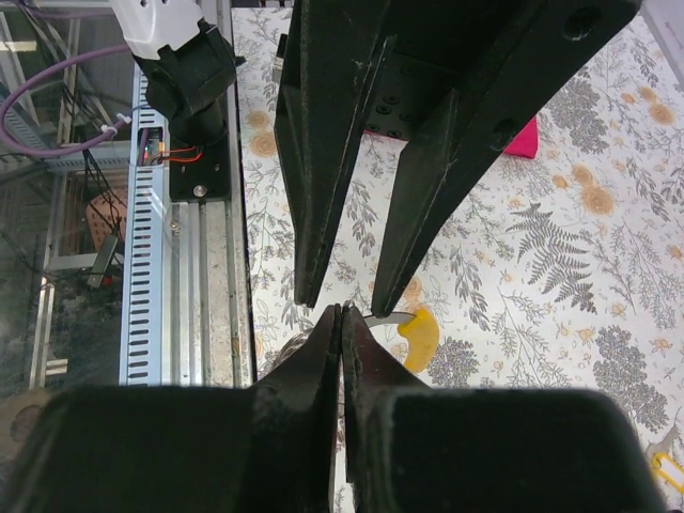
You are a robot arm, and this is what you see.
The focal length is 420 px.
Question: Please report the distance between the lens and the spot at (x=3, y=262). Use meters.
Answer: It's roughly 0.443 m from the lens.

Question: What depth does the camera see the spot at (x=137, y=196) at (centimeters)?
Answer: It's 48.8 cm away.

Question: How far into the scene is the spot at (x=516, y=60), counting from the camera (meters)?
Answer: That's 0.102 m.

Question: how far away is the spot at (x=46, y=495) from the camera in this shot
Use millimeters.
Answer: Looks like 29 mm.

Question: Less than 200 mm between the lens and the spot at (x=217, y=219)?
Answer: no

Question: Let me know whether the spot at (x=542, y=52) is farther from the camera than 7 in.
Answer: no

